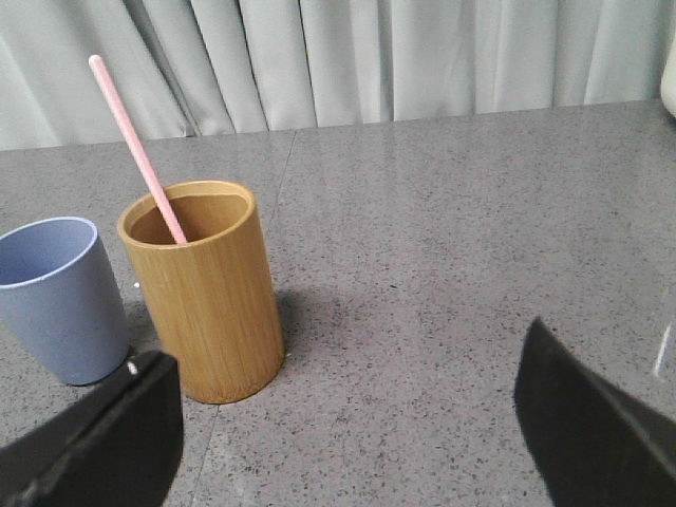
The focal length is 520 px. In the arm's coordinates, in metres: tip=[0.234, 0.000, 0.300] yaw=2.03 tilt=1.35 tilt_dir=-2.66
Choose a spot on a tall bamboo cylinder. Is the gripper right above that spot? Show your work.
Tall bamboo cylinder: at (206, 290)
Going straight down, the gripper lands: below the picture
Gap right in the picture ≈ -0.090 m
Gap up in the picture ≈ 0.156 m
Picture right, in the arm's axes = (cos(yaw), sin(yaw)) = (cos(2.03), sin(2.03)) = (-0.443, 0.896)
Picture up, in the arm's axes = (-sin(yaw), cos(yaw)) = (-0.896, -0.443)
Move = gap right · picture right + gap up · picture up = -0.090 · (-0.443, 0.896) + 0.156 · (-0.896, -0.443) = (-0.100, -0.150) m
Target = tip + move = (0.234, 0.000) + (-0.100, -0.150) = (0.134, -0.150) m
Length of the move = √((-0.100)² + (-0.150)²) = 0.180 m
Lined up (within 0.02 m)? 0.180 ≥ 0.02, so no
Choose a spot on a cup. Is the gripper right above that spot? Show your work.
Cup: at (59, 295)
Going straight down, the gripper lands: below the picture
Gap right in the picture ≈ -0.189 m
Gap up in the picture ≈ 0.175 m
Picture right, in the arm's axes = (cos(yaw), sin(yaw)) = (cos(2.03), sin(2.03)) = (-0.443, 0.896)
Picture up, in the arm's axes = (-sin(yaw), cos(yaw)) = (-0.896, -0.443)
Move = gap right · picture right + gap up · picture up = -0.189 · (-0.443, 0.896) + 0.175 · (-0.896, -0.443) = (-0.073, -0.247) m
Target = tip + move = (0.234, 0.000) + (-0.073, -0.247) = (0.161, -0.247) m
Length of the move = √((-0.073)² + (-0.247)²) = 0.258 m
Lined up (within 0.02 m)? 0.258 ≥ 0.02, so no
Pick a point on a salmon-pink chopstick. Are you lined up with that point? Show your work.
Salmon-pink chopstick: at (138, 150)
Going straight down, the gripper lands: below the picture
Gap right in the picture ≈ -0.130 m
Gap up in the picture ≈ 0.226 m
Picture right, in the arm's axes = (cos(yaw), sin(yaw)) = (cos(2.03), sin(2.03)) = (-0.443, 0.896)
Picture up, in the arm's axes = (-sin(yaw), cos(yaw)) = (-0.896, -0.443)
Move = gap right · picture right + gap up · picture up = -0.130 · (-0.443, 0.896) + 0.226 · (-0.896, -0.443) = (-0.145, -0.217) m
Target = tip + move = (0.234, 0.000) + (-0.145, -0.217) = (0.089, -0.217) m
Length of the move = √((-0.145)² + (-0.217)²) = 0.261 m
Lined up (within 0.02 m)? 0.261 ≥ 0.02, so no
